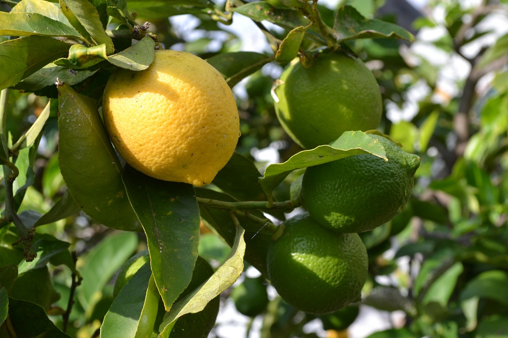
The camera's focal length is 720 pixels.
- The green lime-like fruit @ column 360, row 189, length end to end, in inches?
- around 2.7 in
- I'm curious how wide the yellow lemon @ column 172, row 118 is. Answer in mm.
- I'd estimate 74 mm.
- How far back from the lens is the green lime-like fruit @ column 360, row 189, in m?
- Depth: 0.401 m.
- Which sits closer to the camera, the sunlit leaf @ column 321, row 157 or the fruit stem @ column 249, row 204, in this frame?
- It's the sunlit leaf.
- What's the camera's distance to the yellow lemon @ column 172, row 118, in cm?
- Maybe 36.4 cm.
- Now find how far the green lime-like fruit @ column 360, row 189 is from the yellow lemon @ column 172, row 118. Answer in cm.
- The distance is about 11.3 cm.
